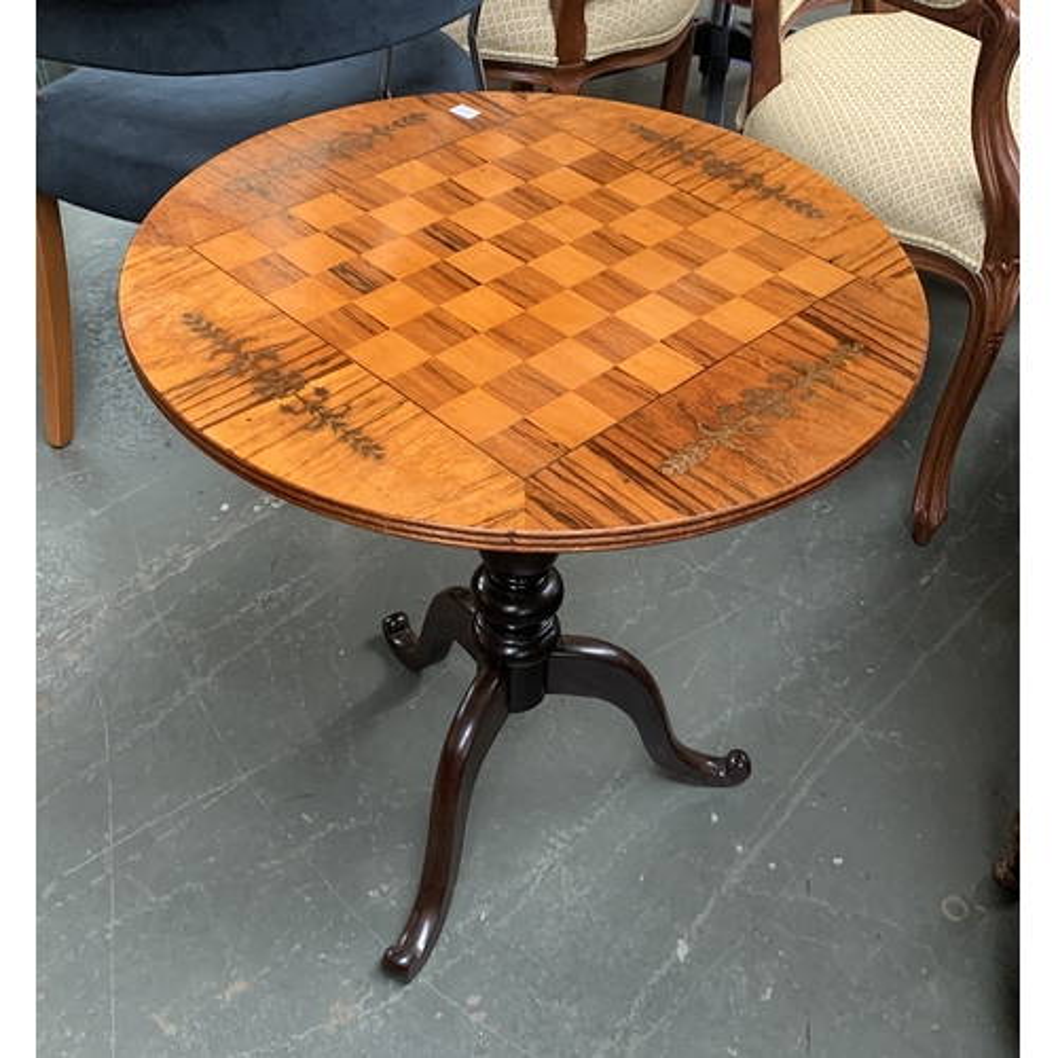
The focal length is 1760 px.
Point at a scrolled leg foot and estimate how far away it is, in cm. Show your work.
Pixel: (451, 819)
Edges: (405, 980), (489, 667)
Size in pixels = √((489 - 405)² + (980 - 667)²) = 324 px
Actual size ≈ 32.1 cm
Distance = focal length · actual size / size in pixels = 1760 · 32.1 / 324 = 174.4 cm
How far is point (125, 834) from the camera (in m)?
1.85
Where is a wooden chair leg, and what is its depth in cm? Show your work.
Pixel: (963, 392)
Edges: (915, 540), (1001, 267)
Size in pixels = √((1001 - 915)² + (540 - 267)²) = 286 px
Actual size ≈ 34.3 cm
Distance = focal length · actual size / size in pixels = 1760 · 34.3 / 286 = 211.1 cm
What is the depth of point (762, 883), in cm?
183.7
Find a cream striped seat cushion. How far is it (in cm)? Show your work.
Pixel: (887, 123)
Edges: (800, 32), (982, 252)
Size in pixels = √((982 - 800)² + (252 - 32)²) = 286 px
Actual size ≈ 33.9 cm
Distance = focal length · actual size / size in pixels = 1760 · 33.9 / 286 = 208.6 cm
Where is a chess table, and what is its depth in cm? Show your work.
Pixel: (519, 367)
Edges: (125, 322), (906, 405)
Size in pixels = √((906 - 125)² + (405 - 322)²) = 785 px
Actual size ≈ 69.1 cm
Distance = focal length · actual size / size in pixels = 1760 · 69.1 / 785 = 154.9 cm
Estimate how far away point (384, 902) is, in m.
1.81
